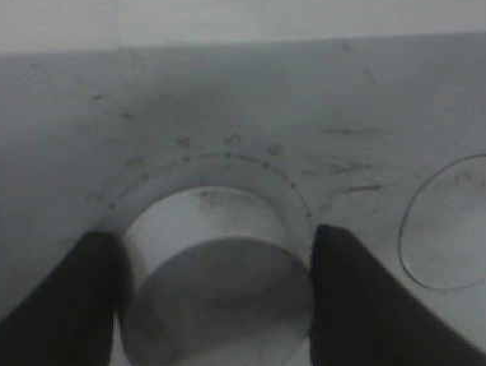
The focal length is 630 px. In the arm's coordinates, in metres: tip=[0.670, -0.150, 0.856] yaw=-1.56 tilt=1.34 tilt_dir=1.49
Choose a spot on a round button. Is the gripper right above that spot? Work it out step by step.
Round button: pixel (466, 221)
Spot straight below the gripper: (211, 276)
Gap right in the picture ≈ -0.011 m, ignoring height (the point only appears right of the landing spot because of the viewpoint)
Gap up in the picture ≈ -0.001 m
Picture right, in the arm's axes = (cos(yaw), sin(yaw)) = (cos(-1.56), sin(-1.56)) = (0.011, -1.000)
Picture up, in the arm's axes = (-sin(yaw), cos(yaw)) = (1.000, 0.011)
Move = gap right · picture right + gap up · picture up = -0.011 · (0.011, -1.000) + (-0.001) · (1.000, 0.011) = (-0.001, 0.011) m
Goal = tip + move = (0.670, -0.150) + (-0.001, 0.011) = (0.669, -0.139) m
Distance to move = √((-0.001)² + 0.011²) = 0.011 m
Lined up (within 0.02 m)? 0.011 < 0.02, so yes
